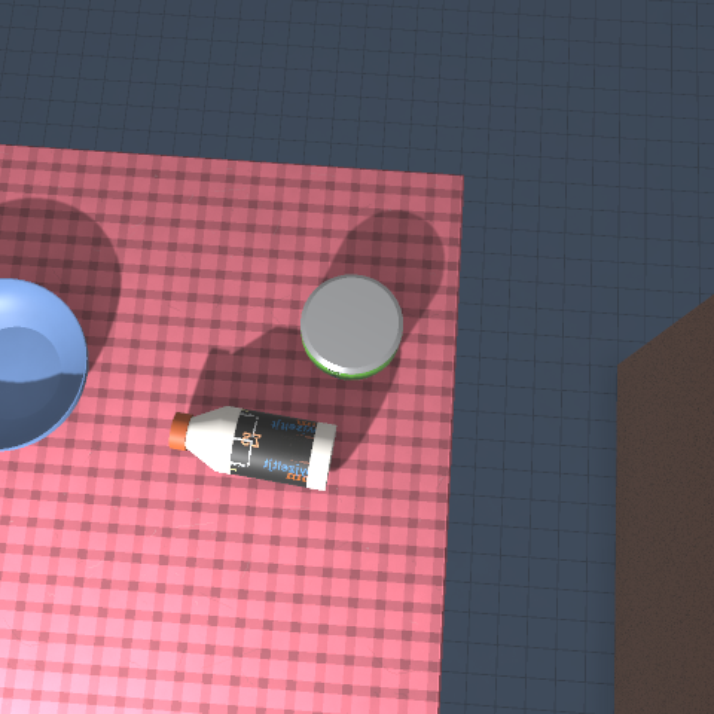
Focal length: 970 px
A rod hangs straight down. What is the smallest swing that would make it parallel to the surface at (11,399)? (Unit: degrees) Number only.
90
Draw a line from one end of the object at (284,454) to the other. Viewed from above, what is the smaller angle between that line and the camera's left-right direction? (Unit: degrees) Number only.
10
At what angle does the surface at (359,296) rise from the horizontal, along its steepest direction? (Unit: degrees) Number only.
0
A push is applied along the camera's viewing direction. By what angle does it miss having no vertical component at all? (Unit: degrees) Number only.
77
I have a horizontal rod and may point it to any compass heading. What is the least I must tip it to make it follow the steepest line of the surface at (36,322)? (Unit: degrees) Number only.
28
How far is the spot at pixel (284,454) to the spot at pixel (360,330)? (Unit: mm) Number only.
121
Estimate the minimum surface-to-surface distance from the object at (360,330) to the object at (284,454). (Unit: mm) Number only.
43
